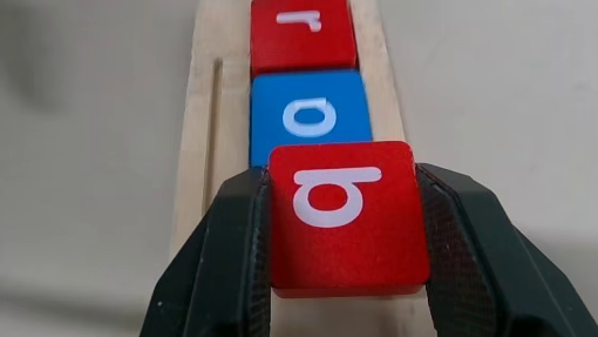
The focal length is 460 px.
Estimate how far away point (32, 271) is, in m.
0.11
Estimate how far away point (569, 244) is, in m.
0.11
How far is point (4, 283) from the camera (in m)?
0.11
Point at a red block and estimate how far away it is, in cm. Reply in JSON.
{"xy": [346, 228], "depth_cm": 8.9}
